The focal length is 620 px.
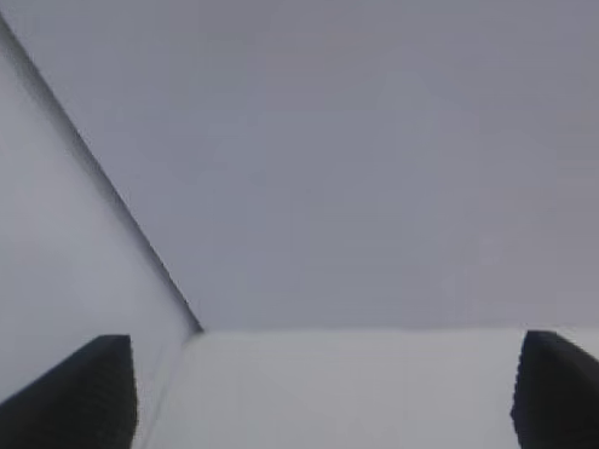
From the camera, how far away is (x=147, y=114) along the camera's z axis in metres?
0.526

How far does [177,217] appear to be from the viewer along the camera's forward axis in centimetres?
60.8

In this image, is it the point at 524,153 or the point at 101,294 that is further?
the point at 101,294

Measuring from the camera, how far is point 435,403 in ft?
1.822

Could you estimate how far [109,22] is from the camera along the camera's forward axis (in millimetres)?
471

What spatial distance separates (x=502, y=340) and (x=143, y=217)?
1.207ft

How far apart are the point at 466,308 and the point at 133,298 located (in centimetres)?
34.7

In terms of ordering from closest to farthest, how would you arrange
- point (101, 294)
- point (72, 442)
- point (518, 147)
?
1. point (72, 442)
2. point (518, 147)
3. point (101, 294)

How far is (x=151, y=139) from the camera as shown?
0.547 m

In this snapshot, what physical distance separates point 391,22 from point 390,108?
2.68 inches

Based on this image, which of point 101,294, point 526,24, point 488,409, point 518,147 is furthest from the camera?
point 101,294

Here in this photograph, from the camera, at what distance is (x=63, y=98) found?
536mm

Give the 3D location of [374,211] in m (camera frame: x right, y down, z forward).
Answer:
(0.065, -0.012, 0.539)

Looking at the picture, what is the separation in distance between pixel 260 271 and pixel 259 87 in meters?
0.218

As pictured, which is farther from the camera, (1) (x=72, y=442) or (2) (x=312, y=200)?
(2) (x=312, y=200)

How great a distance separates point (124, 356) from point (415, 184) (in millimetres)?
413

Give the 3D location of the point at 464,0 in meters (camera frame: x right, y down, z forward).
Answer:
(0.104, -0.141, 0.391)

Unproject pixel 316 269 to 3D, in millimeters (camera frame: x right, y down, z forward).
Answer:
(17, 44, 610)

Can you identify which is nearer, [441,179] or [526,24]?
[526,24]

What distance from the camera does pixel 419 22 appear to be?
408 mm

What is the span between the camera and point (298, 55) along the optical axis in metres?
0.449

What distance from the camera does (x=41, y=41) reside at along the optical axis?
502 mm

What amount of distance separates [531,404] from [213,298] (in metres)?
0.589
